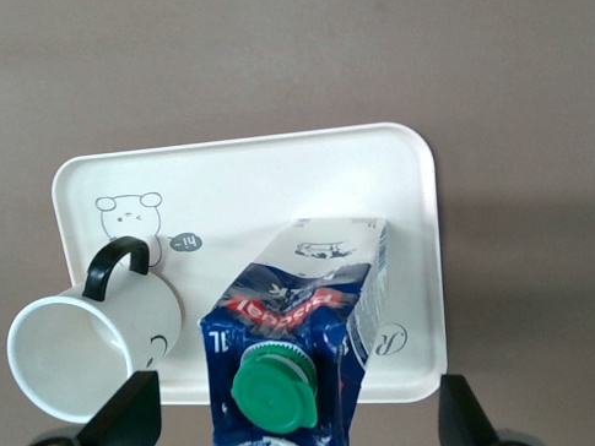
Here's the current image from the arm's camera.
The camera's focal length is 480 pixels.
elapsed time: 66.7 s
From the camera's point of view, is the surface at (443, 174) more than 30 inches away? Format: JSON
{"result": false}
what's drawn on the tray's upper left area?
There's a simple line drawing of a cartoon animal with a small dark speech bubble.
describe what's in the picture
A white mug with a black handle and a blue and white carton with a green cap are on a white tray, with dark gripper fingers at the bottom edge.
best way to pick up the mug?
by its handle
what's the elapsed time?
66.7 s
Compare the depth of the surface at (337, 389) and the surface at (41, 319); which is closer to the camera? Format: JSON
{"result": "surface at (337, 389)"}
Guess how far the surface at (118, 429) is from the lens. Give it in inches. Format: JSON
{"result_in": 5.0}
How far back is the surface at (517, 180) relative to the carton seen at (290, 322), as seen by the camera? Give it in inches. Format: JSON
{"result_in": 5.2}
